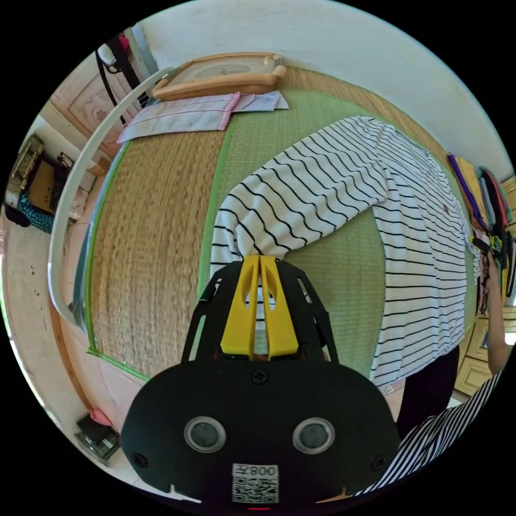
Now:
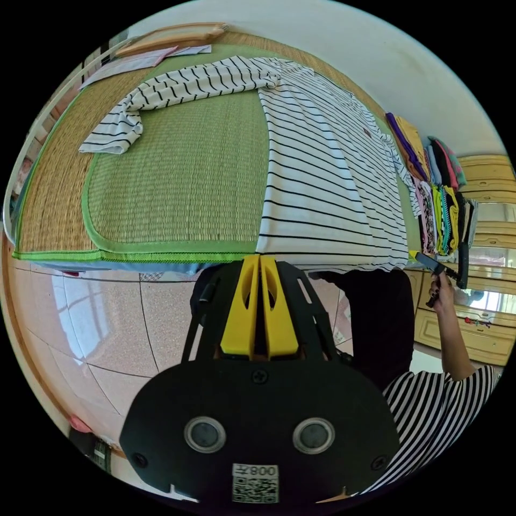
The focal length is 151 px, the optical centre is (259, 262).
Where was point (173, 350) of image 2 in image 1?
hidden
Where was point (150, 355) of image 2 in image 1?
hidden
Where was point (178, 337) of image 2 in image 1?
hidden
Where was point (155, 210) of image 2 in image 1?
hidden
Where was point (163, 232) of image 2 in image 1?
hidden
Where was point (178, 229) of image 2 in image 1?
hidden
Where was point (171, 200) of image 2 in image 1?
hidden
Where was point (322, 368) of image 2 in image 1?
on the gripper
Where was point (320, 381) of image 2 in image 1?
on the gripper
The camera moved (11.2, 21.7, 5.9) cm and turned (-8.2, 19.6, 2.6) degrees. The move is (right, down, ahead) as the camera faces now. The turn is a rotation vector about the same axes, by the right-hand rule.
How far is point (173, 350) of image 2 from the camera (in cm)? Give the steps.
In image 1: hidden, so can't triangulate
Depth by eye ≈ 65.9 cm
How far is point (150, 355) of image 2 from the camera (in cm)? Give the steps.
In image 1: hidden, so can't triangulate
Depth by eye ≈ 61.1 cm
